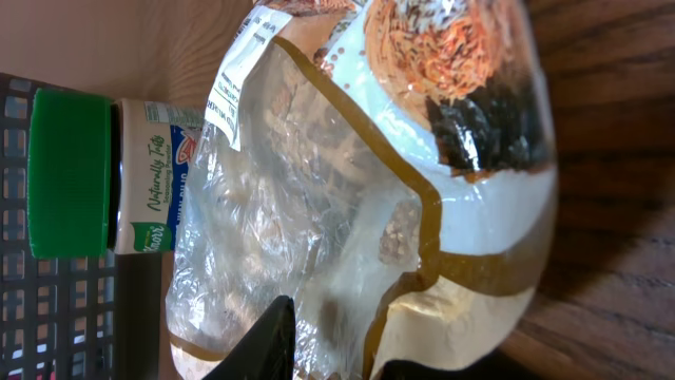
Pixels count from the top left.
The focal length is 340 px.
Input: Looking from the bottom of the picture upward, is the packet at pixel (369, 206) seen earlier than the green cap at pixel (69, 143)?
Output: yes
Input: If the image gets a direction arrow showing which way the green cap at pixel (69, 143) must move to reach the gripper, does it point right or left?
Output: right
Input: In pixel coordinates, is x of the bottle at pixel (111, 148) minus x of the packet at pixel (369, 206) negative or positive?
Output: negative
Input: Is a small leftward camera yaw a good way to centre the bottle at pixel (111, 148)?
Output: yes
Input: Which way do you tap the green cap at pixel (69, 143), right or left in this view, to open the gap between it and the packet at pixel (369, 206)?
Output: left
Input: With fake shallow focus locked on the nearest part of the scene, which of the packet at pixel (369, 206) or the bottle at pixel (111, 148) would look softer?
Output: the bottle
